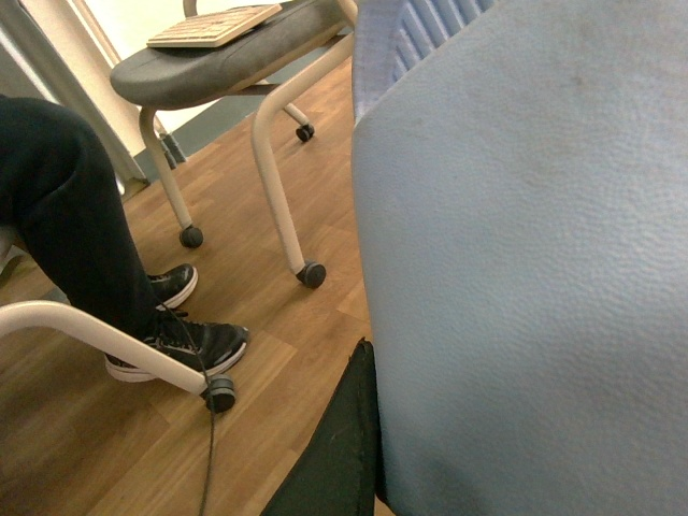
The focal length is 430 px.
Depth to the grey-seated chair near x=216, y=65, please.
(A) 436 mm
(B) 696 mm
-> B
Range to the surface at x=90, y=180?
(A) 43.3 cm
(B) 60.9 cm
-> B
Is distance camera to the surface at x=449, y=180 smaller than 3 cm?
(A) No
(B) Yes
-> A
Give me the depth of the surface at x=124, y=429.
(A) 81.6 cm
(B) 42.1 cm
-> A
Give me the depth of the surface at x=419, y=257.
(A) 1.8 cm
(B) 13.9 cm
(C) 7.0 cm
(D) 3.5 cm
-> C
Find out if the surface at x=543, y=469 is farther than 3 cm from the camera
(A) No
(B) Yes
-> B
